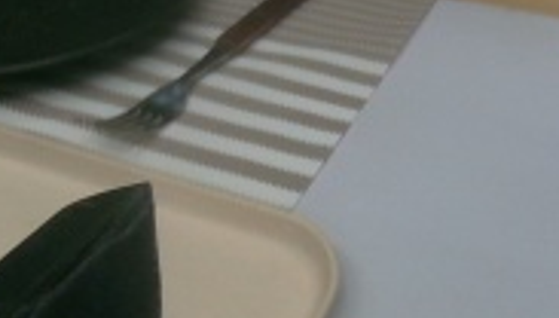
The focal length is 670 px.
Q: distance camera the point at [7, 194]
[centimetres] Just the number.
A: 29.6
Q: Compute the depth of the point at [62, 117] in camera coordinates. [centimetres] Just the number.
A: 34.3
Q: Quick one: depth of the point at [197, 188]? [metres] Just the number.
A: 0.275
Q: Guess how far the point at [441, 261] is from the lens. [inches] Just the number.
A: 10.0
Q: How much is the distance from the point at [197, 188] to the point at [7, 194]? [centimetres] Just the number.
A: 8.4
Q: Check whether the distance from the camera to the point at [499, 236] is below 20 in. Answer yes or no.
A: Yes
